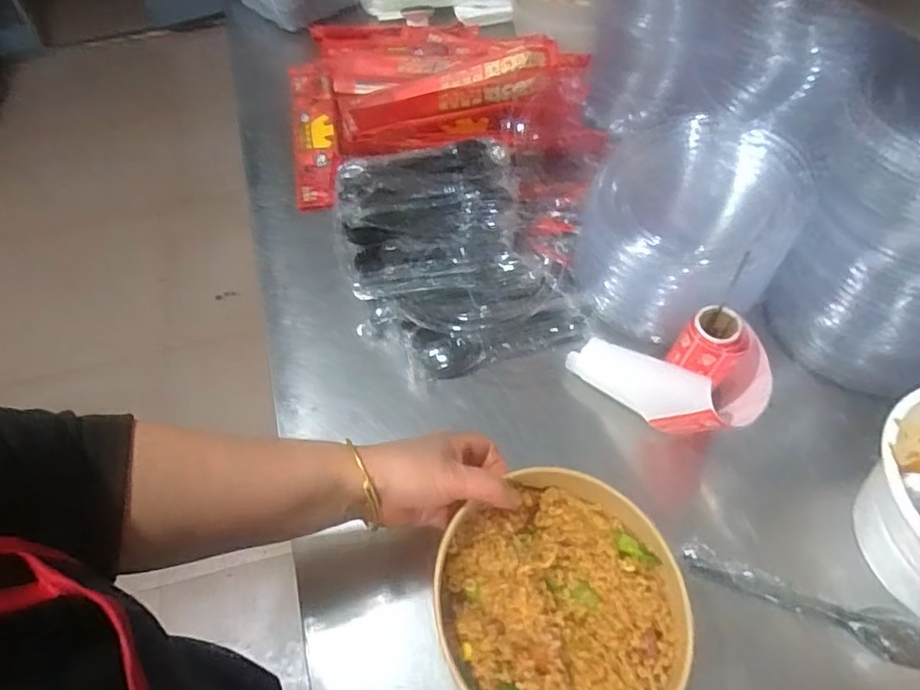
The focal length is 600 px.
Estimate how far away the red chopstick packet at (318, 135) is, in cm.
78.7
